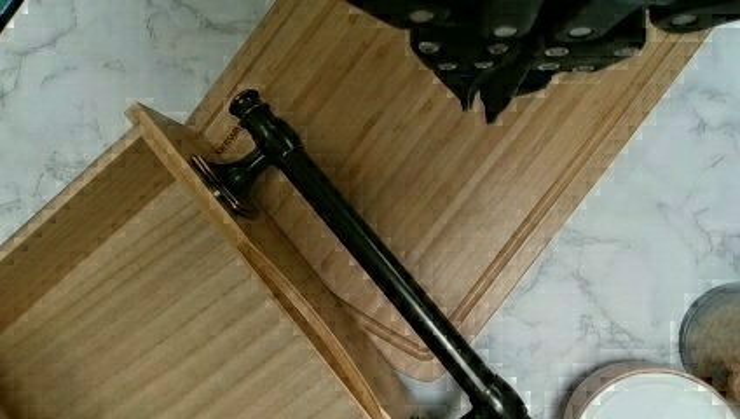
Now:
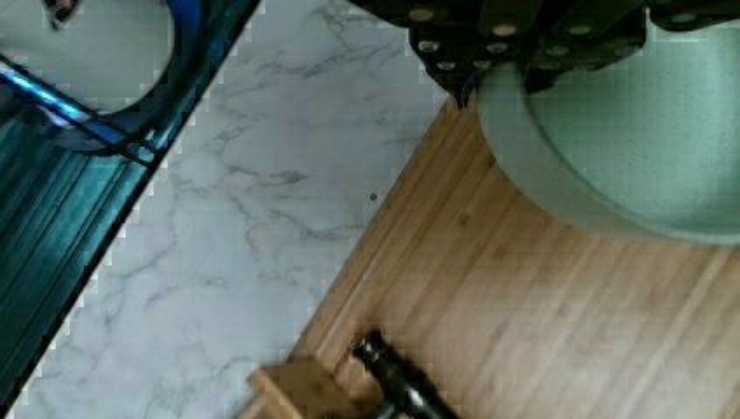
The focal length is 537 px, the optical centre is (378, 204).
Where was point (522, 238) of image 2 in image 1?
[403, 40]
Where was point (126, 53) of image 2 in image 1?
out of view
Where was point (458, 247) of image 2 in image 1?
[345, 44]
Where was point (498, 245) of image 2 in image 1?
[381, 45]
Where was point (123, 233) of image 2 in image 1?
[20, 11]
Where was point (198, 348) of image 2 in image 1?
[90, 126]
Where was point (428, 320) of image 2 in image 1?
[310, 108]
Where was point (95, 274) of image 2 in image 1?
out of view
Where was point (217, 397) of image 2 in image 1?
hidden
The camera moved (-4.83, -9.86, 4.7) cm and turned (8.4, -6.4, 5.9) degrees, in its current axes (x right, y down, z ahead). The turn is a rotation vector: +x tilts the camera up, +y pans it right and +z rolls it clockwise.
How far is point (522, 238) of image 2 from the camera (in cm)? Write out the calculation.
Same point in image 1: (403, 40)
Lens distortion: small
Without the rotation = (403, 40) rotated by (-8.4, 6.4, -5.9) degrees = (449, 117)
Shift in y = 117 - 238 = -121 px
Pixels from centre = 117 - 204 = -87 px
Depth = (focal length × move down - pixels from centre × move ahead) / shift = (537 × (-9.86) - (-87) × 4.7) / (-121) = (-5294.82 - (-408.9)) / (-121) = -4885.92 / (-121) = 40.4 cm
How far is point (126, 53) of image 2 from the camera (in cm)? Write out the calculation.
Same point in image 1: out of view, so can't triangulate
Depth ≈ 49.1 cm
